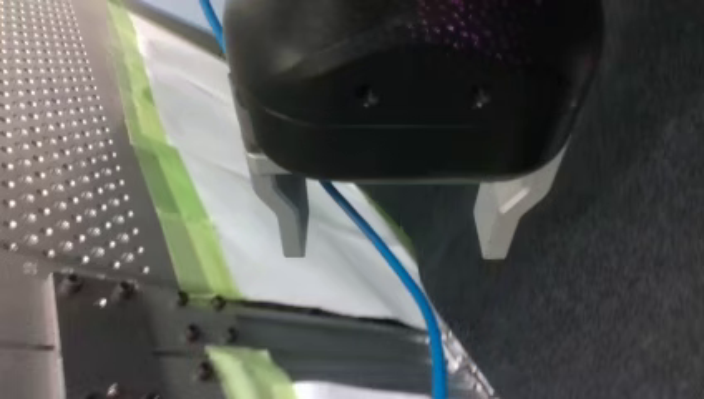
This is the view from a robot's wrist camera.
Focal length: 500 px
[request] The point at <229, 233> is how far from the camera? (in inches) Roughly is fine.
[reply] approximately 18 in
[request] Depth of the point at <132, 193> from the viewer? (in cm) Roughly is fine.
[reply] approximately 41 cm
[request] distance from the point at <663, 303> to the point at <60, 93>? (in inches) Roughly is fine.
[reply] approximately 23 in
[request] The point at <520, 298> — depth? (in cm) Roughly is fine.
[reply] approximately 55 cm
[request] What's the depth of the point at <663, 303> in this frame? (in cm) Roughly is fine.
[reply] approximately 47 cm
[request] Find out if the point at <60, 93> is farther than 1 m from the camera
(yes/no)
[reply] no
